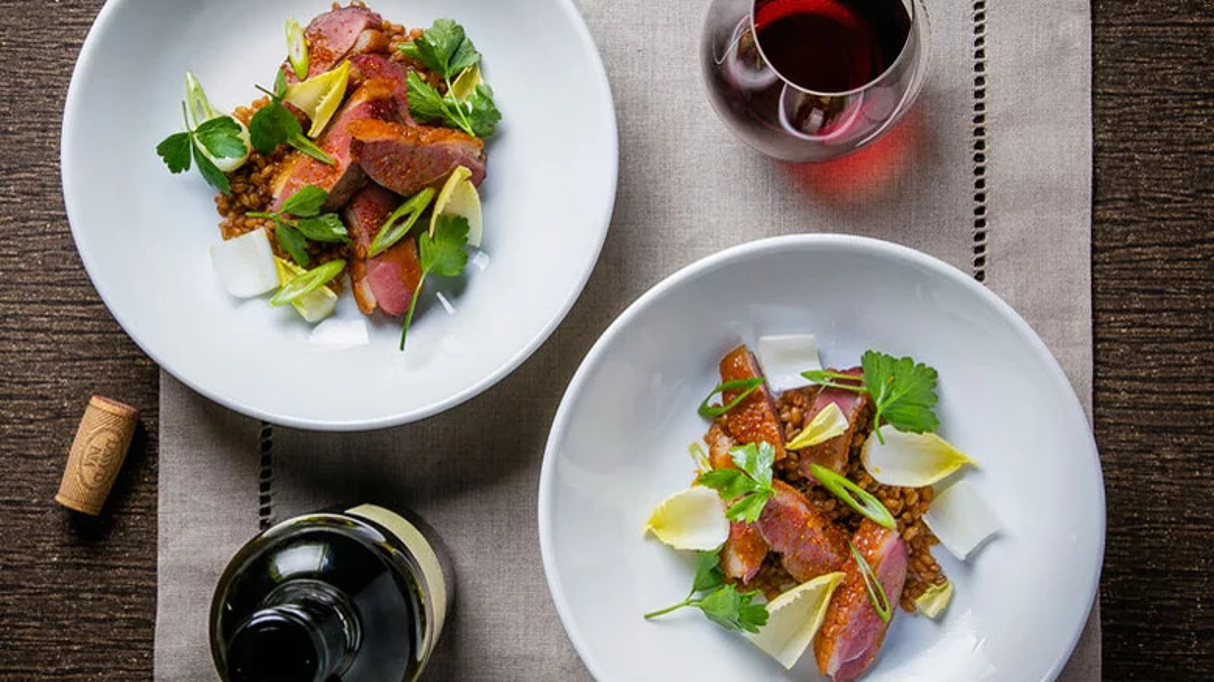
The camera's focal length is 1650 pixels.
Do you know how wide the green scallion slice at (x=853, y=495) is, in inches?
0.3 in, roughly.
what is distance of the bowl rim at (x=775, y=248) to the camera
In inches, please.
It's roughly 24.0 in from the lens.
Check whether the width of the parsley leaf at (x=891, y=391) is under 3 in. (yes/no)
Yes.
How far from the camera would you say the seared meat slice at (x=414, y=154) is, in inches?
The seared meat slice at (x=414, y=154) sits about 24.4 in away.
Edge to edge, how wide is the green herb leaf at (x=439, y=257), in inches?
0.8 in, roughly.
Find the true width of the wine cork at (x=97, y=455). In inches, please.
Just about 0.8 in.
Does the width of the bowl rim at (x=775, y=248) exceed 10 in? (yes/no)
No.
